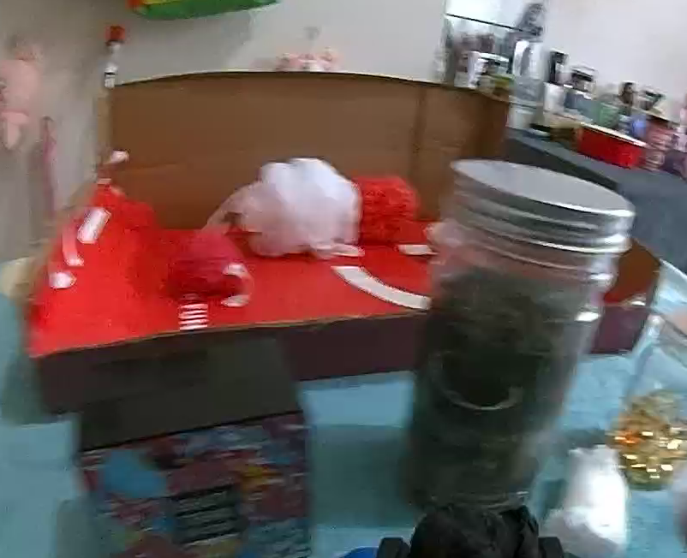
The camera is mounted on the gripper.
closer to camera: the point at column 132, row 90 or the point at column 474, row 210?
A) the point at column 132, row 90
B) the point at column 474, row 210
B) the point at column 474, row 210
Let me check the distance from the point at column 401, row 32 to the point at column 189, row 80.
A) 167.0 cm
B) 102.2 cm
C) 62.6 cm
B) 102.2 cm
Could you estimate how far the point at column 401, row 32 is from the camera?
A) 60.2 cm
B) 13.2 cm
C) 128.5 cm
D) 28.2 cm
C) 128.5 cm
camera to the point at column 418, row 540 distance pls
A) 27.1 cm
B) 16.3 cm
C) 5.9 cm
D) 9.8 cm
D) 9.8 cm
Compute the norm of the vector from the point at column 474, row 210 to the point at column 360, row 317.
A) 18.7 cm
B) 32.8 cm
C) 10.7 cm
C) 10.7 cm
What's the depth of the point at column 360, row 317 in this frame?
A) 46.8 cm
B) 24.2 cm
B) 24.2 cm
